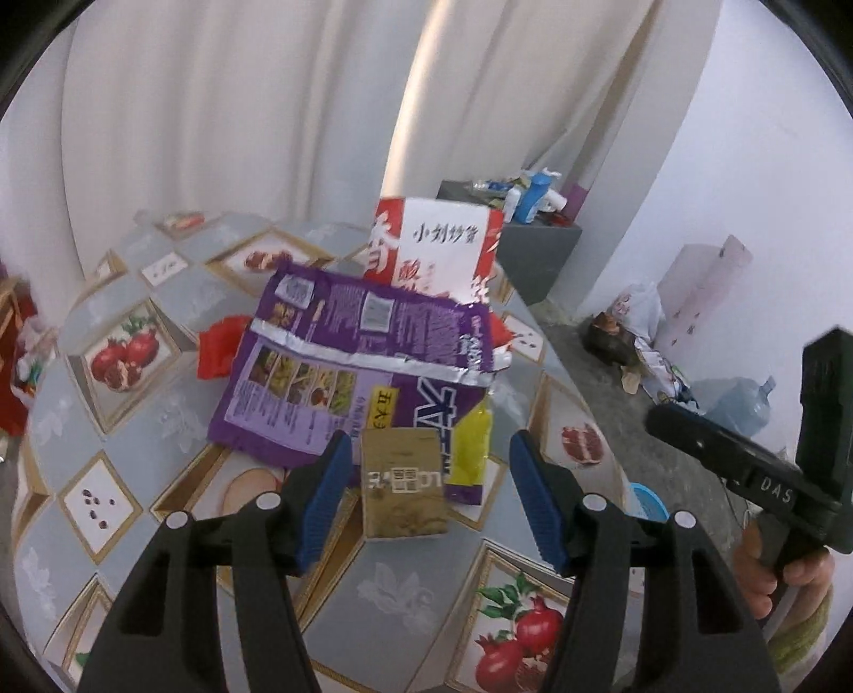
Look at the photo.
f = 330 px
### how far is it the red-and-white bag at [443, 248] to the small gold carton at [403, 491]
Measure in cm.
~22.7 cm

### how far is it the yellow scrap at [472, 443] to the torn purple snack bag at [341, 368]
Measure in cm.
~11.5 cm

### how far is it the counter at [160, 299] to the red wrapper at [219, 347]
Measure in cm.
~15.4 cm

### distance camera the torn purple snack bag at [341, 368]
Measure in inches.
~9.8 in

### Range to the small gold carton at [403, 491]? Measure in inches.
~7.6 in

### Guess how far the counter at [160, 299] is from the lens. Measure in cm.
~27.3 cm

